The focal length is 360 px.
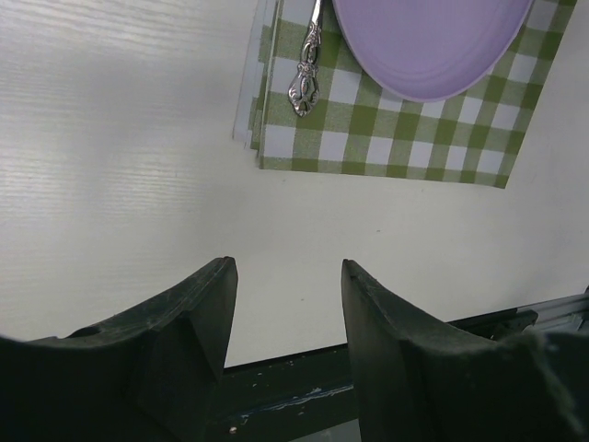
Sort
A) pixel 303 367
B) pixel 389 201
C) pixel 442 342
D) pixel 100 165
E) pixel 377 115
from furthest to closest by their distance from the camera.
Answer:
pixel 303 367 → pixel 389 201 → pixel 377 115 → pixel 100 165 → pixel 442 342

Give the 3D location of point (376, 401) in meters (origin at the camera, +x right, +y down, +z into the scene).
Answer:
(0.017, 0.039, 0.078)

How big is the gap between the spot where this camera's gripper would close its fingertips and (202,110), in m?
0.153

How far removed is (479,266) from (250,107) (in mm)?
374

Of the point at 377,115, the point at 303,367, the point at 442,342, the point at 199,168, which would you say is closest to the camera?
the point at 442,342

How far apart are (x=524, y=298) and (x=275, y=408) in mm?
424

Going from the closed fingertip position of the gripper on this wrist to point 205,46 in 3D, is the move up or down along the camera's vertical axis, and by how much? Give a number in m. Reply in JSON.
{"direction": "up", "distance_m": 0.133}

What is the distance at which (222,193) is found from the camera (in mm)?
282

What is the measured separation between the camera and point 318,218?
1.088ft

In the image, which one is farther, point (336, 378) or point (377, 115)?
point (336, 378)

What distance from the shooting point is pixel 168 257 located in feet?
0.933

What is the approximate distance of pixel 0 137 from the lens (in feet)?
0.685

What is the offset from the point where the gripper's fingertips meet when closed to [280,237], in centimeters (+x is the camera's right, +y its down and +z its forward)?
(-1.2, -0.5, 17.3)

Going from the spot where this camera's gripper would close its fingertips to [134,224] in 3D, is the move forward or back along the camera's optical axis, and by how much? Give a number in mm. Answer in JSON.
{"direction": "forward", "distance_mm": 113}

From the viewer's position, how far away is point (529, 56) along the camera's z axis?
0.355 meters

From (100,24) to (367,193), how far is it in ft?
0.799

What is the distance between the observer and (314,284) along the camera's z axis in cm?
36.3

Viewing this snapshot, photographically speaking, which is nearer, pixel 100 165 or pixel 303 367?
pixel 100 165

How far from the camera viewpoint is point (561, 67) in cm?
38.7

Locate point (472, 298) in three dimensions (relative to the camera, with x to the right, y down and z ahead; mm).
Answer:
(243, 104, 500)

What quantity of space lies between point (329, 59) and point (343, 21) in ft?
0.099

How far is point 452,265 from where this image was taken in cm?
44.9

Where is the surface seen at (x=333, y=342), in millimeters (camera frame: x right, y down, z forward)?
(40, 135, 412)

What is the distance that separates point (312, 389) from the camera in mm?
428

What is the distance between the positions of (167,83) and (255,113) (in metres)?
0.064

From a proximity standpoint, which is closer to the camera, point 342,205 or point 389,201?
point 342,205

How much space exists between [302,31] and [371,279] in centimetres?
21.1
